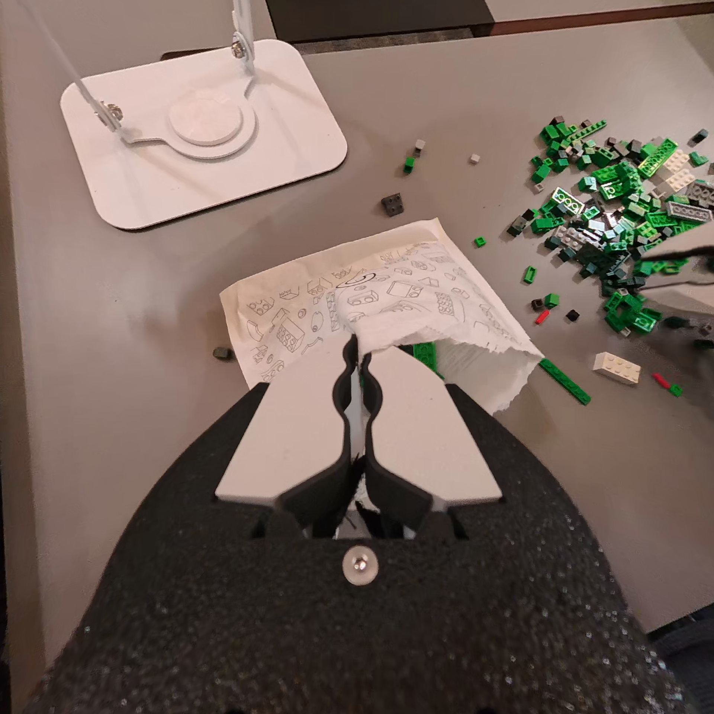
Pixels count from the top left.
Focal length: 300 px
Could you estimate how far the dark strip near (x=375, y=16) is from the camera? 336 millimetres
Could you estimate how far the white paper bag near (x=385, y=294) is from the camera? 159 millimetres
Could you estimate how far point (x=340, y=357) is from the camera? 108 millimetres
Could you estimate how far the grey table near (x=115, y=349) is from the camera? 229 millimetres
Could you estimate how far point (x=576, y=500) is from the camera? 236 millimetres
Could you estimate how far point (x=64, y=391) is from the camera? 219 millimetres
